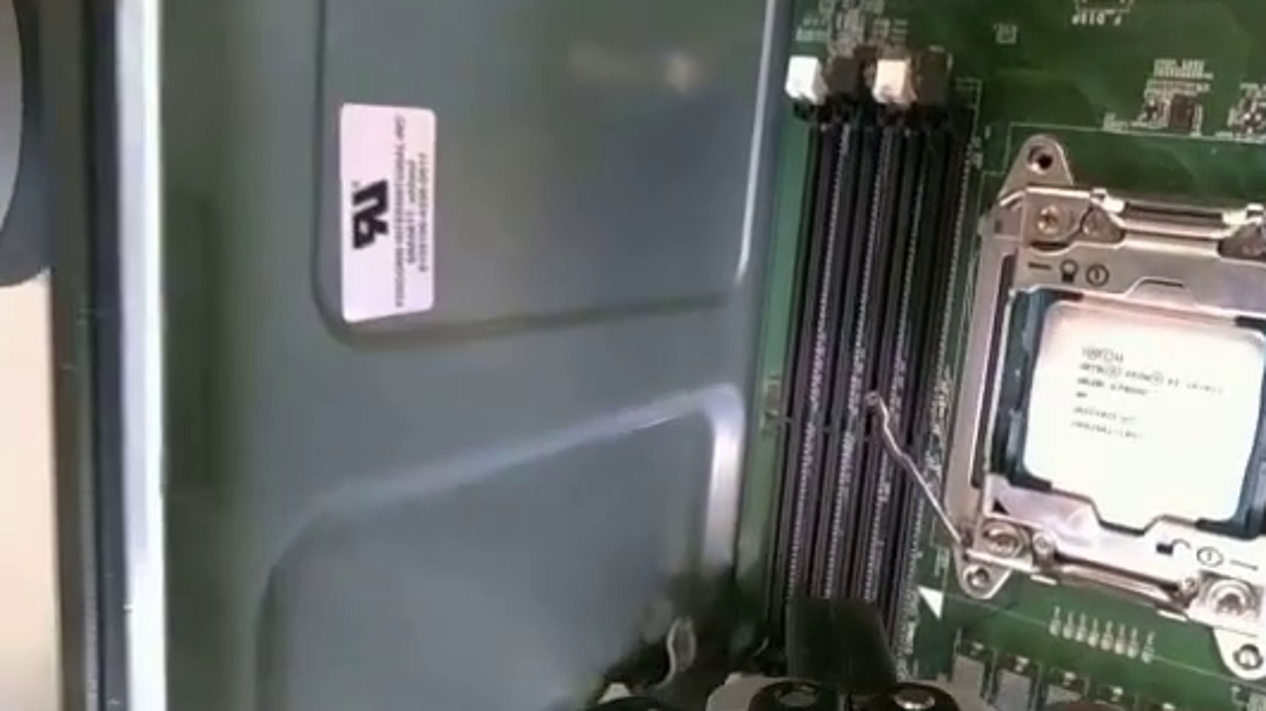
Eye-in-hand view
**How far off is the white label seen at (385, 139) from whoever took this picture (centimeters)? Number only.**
13.2

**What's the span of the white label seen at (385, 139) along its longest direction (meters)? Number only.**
0.030

